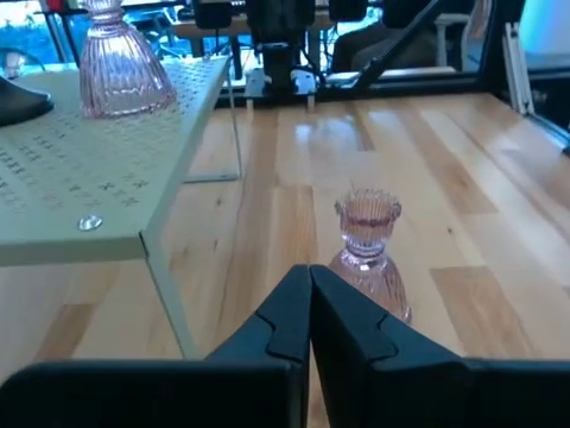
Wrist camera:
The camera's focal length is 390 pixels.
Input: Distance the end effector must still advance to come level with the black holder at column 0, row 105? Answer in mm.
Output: 194 millimetres
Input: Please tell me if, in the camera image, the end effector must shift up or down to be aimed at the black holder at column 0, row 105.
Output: up
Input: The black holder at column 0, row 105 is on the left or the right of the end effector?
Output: left
